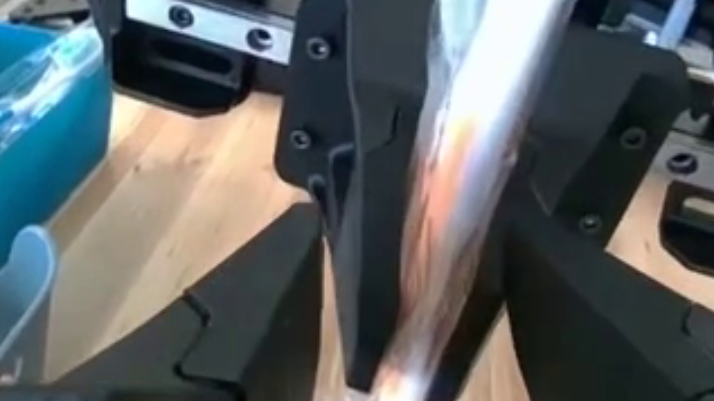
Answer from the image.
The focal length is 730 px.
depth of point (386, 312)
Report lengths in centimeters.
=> 11.3 centimeters
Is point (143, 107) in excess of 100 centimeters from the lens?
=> no
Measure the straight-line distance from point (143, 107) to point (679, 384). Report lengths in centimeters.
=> 48.8 centimeters
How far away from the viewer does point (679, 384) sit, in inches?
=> 2.4 inches
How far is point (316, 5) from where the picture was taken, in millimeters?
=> 151 millimeters
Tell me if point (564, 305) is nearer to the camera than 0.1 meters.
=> yes
